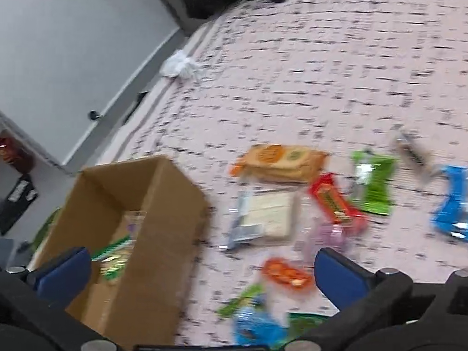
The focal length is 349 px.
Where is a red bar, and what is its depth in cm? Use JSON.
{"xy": [333, 203], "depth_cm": 30.1}
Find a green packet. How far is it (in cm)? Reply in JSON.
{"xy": [370, 179], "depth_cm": 28.1}
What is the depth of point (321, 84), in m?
0.413
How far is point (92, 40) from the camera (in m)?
1.439
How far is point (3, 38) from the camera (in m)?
1.169
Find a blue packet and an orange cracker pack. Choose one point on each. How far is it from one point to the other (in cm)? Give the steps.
Blue packet: pixel (461, 203), depth ≈ 22.1 cm
Orange cracker pack: pixel (278, 162), depth ≈ 35.6 cm
Difference in the image plane ≈ 13.3 cm
Depth difference = 35.6 − 22.1 = 13.5 cm
Total distance = √(difference in the image plane² + depth difference²) = √(13.3² + 13.5²) = 19.0 cm
